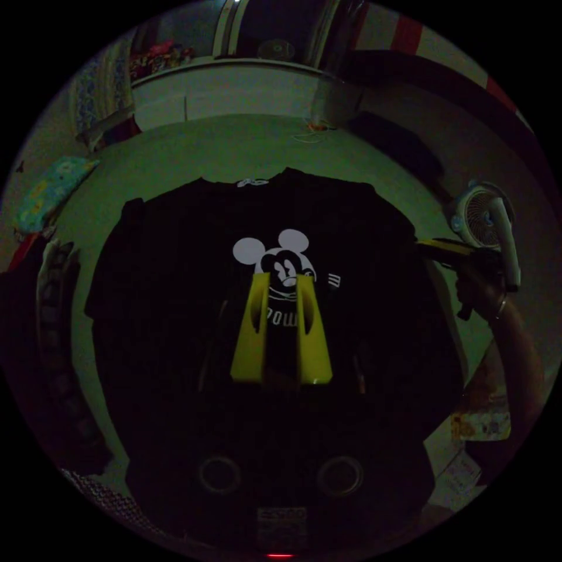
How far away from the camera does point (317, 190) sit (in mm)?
409

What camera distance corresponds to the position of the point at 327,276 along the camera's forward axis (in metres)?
0.338

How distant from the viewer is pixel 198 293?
0.300 m

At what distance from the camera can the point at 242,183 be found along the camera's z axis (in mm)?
416

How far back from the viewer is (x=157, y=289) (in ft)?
0.927

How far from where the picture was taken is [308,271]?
34.1cm

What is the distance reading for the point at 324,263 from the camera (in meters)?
0.353
